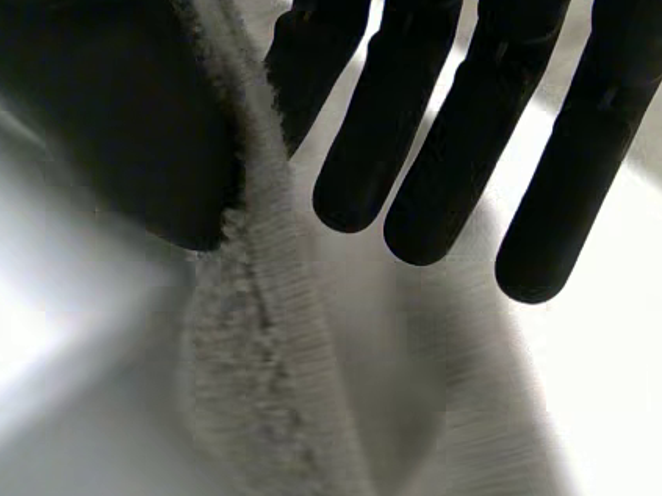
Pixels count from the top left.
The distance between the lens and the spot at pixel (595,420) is 0.235m.
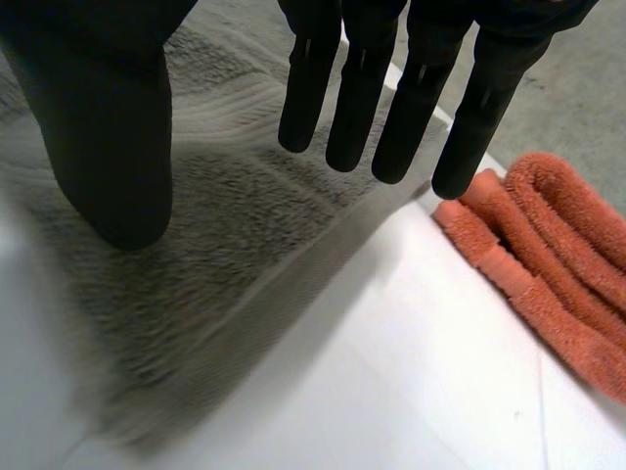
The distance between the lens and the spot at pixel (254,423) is 0.100m.
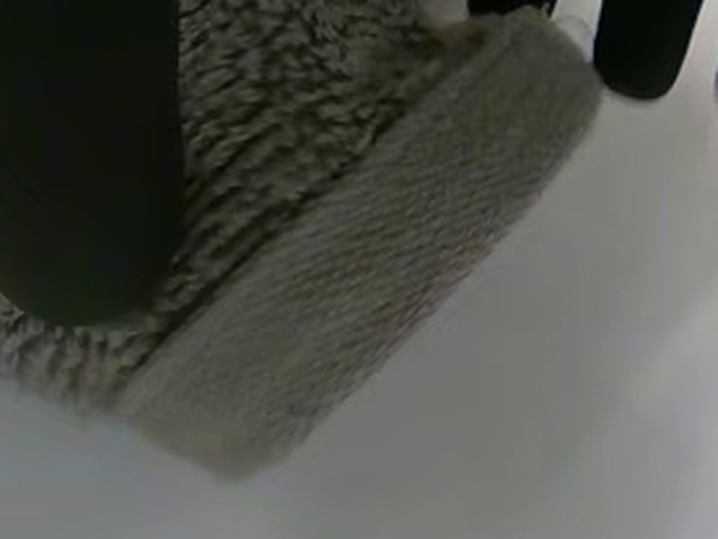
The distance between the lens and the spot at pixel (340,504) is 0.144m.
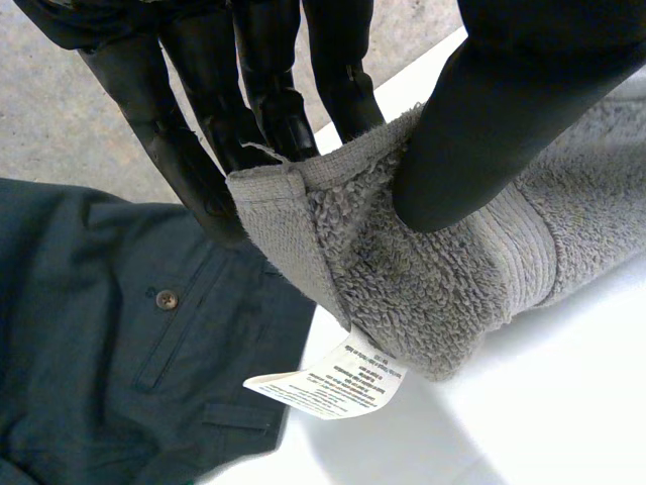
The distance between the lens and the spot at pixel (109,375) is 0.272m.
